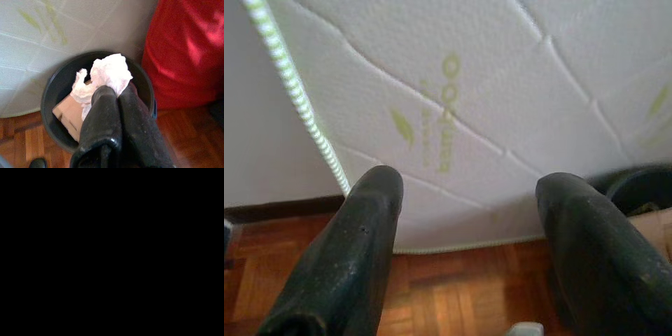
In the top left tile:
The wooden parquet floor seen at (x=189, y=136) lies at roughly 57.2 cm from the camera.
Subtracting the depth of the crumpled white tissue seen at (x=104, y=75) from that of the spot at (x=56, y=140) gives 25.3 cm.
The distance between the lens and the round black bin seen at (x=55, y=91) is 41.5 cm.
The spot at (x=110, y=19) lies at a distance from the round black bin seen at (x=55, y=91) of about 25.1 cm.
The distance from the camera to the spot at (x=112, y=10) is 33.4 cm.
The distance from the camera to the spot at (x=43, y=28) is 31.9 cm.
